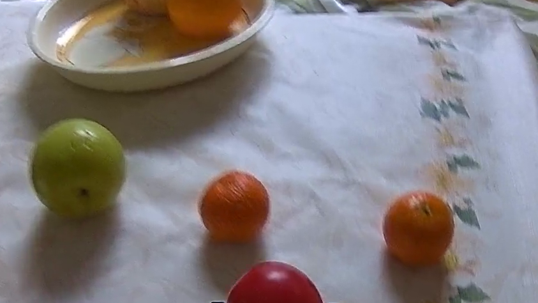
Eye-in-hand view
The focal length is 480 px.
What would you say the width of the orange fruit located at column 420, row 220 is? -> Roughly 35 millimeters.
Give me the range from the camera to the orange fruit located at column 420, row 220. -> Maybe 221 millimeters.
